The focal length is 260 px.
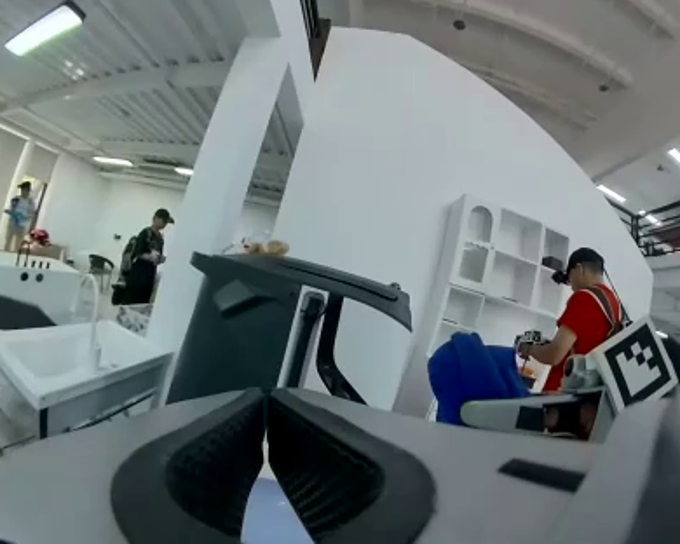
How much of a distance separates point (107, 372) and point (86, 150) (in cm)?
504.2

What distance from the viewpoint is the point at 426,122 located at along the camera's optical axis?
212.9 centimetres

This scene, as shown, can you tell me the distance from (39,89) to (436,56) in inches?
187.45

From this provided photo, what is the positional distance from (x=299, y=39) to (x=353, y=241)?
1531 millimetres

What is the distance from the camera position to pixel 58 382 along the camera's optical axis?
1.525ft

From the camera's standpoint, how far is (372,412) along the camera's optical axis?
9.1 cm

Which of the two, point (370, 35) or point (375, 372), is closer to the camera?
point (375, 372)

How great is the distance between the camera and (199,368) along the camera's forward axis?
63.5cm

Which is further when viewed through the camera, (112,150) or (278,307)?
(112,150)

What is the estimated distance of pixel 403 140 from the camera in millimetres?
2109

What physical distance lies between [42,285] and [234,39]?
313.2 cm

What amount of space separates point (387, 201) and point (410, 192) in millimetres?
199

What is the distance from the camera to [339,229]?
2.04 metres

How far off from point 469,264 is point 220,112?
186.4 cm

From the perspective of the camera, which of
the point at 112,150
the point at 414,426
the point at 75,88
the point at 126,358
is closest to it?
the point at 414,426

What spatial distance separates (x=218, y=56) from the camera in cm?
159.8

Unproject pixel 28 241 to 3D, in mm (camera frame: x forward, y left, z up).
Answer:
(2336, 4904, 460)

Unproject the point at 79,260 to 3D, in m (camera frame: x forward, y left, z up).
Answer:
(3.133, 4.454, 0.159)

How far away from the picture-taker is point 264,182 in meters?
4.16

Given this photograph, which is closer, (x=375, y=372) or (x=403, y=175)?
(x=375, y=372)

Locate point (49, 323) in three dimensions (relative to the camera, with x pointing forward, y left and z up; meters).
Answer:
(0.752, 1.334, -0.275)

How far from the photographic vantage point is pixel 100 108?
7.076 ft

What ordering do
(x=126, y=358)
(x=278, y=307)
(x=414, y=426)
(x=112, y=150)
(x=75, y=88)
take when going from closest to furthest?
(x=414, y=426)
(x=278, y=307)
(x=126, y=358)
(x=75, y=88)
(x=112, y=150)
